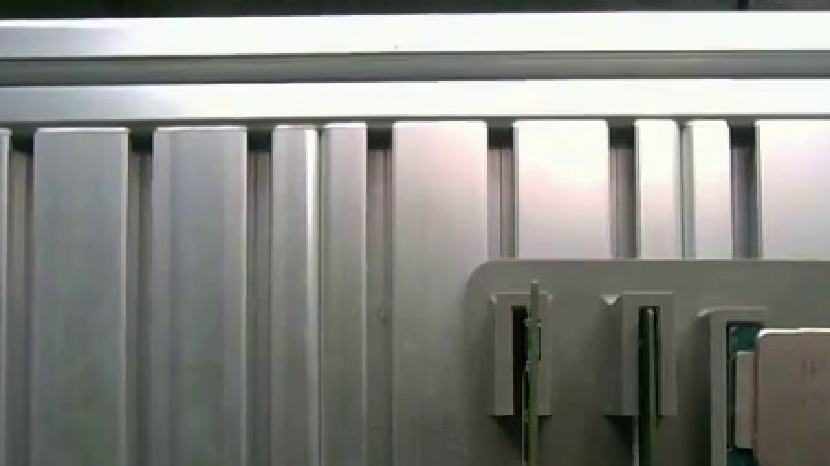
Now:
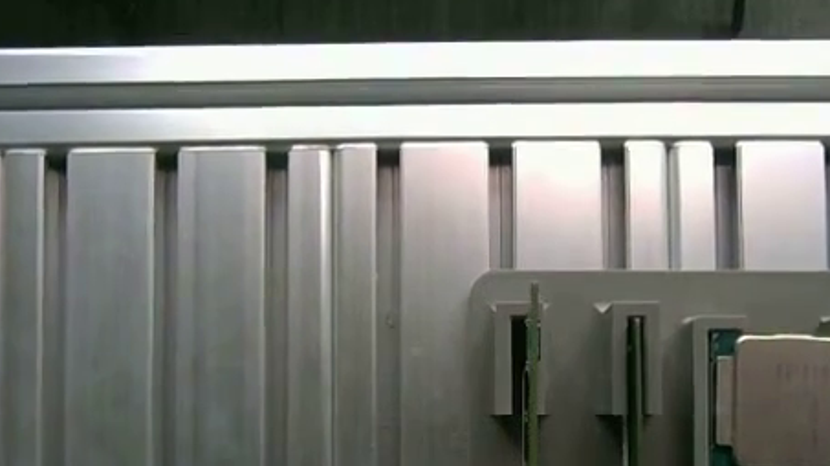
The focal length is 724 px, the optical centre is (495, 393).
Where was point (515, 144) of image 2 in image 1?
[517, 123]
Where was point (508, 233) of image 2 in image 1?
[509, 220]
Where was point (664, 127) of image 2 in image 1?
[677, 105]
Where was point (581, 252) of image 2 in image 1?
[588, 239]
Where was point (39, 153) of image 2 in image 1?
[3, 133]
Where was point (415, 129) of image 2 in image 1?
[409, 107]
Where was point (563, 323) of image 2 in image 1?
[568, 317]
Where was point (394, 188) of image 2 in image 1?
[386, 171]
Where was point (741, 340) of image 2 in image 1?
[762, 334]
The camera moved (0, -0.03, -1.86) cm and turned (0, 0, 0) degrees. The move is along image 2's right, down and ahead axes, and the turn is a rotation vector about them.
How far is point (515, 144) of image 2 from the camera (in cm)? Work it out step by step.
Same point in image 1: (517, 123)
Lens distortion: small
With the camera's turn undone = (517, 123) rotated by (0, 0, 0) degrees = (517, 123)
Disparity in y = 123 - 144 = -21 px
Pixels from centre = 123 - 393 = -270 px
Depth = (focal length * move down - pixels from centre * move ahead) / disparity = (724 * (-0.03) - (-270) * (-1.86)) / (-21) = (-21.72 - 502.2) / (-21) = -523.92 / (-21) = 24.9 cm
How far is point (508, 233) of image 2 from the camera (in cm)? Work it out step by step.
Same point in image 1: (509, 220)
Lens distortion: small
With the camera's turn undone = (509, 220) rotated by (0, 0, 0) degrees = (509, 220)
Disparity in y = 220 - 233 = -13 px
Pixels from centre = 220 - 393 = -173 px
Depth = (focal length * move down - pixels from centre * move ahead) / disparity = (724 * (-0.03) - (-173) * (-1.86)) / (-13) = (-21.72 - 321.78) / (-13) = -343.5 / (-13) = 26.4 cm
